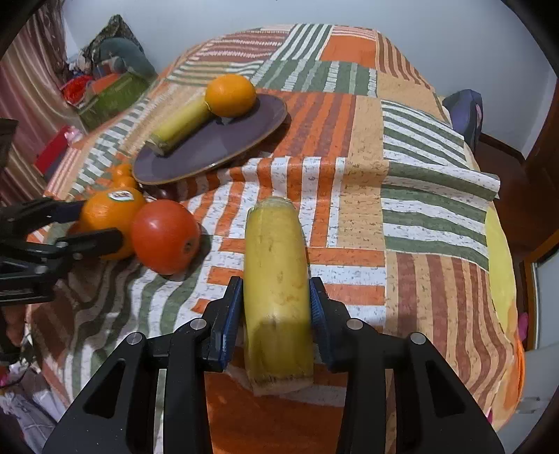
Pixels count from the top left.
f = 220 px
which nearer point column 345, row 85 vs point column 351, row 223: Point column 351, row 223.
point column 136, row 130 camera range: 277 mm.
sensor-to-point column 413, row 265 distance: 116 mm.
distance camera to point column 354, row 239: 138 mm.
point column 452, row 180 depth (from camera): 131 mm.
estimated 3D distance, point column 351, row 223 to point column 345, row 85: 281 mm.
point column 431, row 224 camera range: 137 mm.
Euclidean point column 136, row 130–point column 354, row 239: 359 mm.
